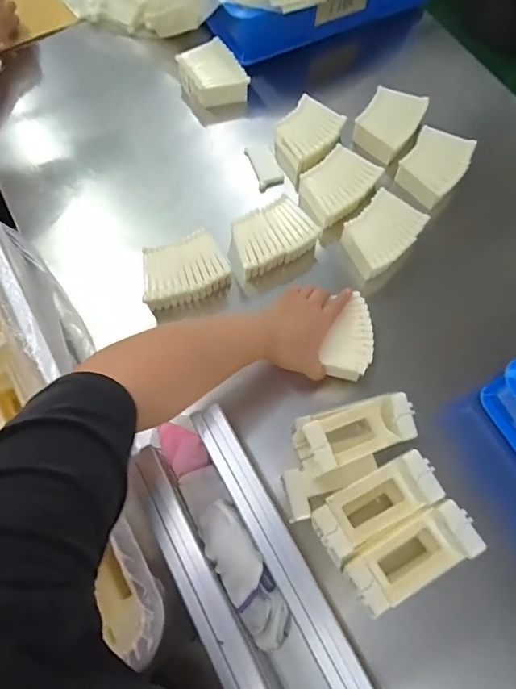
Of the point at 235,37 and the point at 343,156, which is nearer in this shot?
the point at 343,156

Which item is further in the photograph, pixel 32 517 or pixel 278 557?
pixel 278 557

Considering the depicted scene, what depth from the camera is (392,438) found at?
49.5 centimetres

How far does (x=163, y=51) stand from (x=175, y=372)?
751 millimetres

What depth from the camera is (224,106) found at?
2.503ft

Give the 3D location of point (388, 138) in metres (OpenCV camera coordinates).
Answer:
(0.197, -0.311, 0.702)

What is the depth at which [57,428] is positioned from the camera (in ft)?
0.878

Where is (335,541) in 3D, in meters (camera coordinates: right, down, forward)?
(0.075, 0.189, 0.446)

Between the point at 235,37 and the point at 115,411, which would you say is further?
the point at 235,37

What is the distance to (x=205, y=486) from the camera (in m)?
0.458

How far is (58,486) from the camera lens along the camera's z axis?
239 millimetres

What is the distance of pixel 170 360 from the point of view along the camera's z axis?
381mm

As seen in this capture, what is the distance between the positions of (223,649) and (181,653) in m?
0.072

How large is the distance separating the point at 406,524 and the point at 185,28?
0.831 m

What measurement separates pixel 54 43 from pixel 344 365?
74.8 centimetres

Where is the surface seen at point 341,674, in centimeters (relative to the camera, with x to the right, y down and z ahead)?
(6.8, 26.9, 37.9)

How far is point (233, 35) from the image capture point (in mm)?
802

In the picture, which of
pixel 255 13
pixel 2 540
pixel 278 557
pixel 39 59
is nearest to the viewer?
pixel 2 540

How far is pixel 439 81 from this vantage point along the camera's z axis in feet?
2.554

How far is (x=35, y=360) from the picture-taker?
1.452 feet

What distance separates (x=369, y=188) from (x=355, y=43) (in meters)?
0.433

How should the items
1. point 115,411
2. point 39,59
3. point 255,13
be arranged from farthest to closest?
point 39,59 > point 255,13 > point 115,411

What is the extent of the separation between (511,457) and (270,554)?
347 mm
